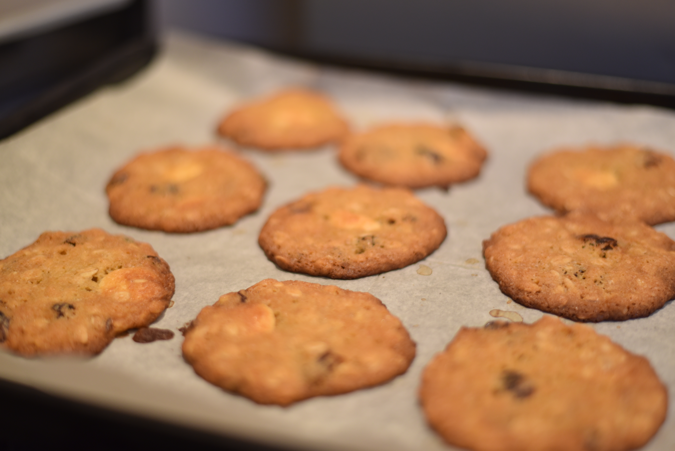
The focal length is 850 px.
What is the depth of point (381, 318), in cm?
28.2
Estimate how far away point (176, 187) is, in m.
0.353
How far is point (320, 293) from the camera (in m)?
0.294
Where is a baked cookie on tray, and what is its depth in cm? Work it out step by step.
Location: (296, 342)
Edges: (183, 344), (412, 342)
Size in pixels = sqrt((412 - 183)^2 + (344 - 342)^2) = 229 px
Actual size: about 7.3 cm
Distance = focal length * actual size / size in pixels = 850 * 7.3 / 229 = 27.1 cm
